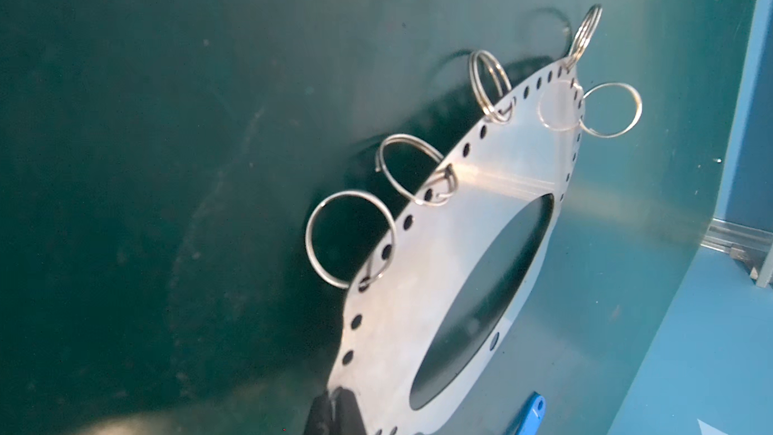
**How far left or right, up or down, and forward or back must the fingertips move to reach the blue-tagged key near (524, 424)?
[A] right by 12.9 centimeters, up by 14.7 centimeters, forward by 9.4 centimeters
[B] left by 12.9 centimeters, up by 14.7 centimeters, forward by 9.4 centimeters
[C] right by 12.9 centimeters, down by 14.7 centimeters, forward by 9.4 centimeters
[D] left by 12.9 centimeters, down by 14.7 centimeters, forward by 9.4 centimeters**
[C]

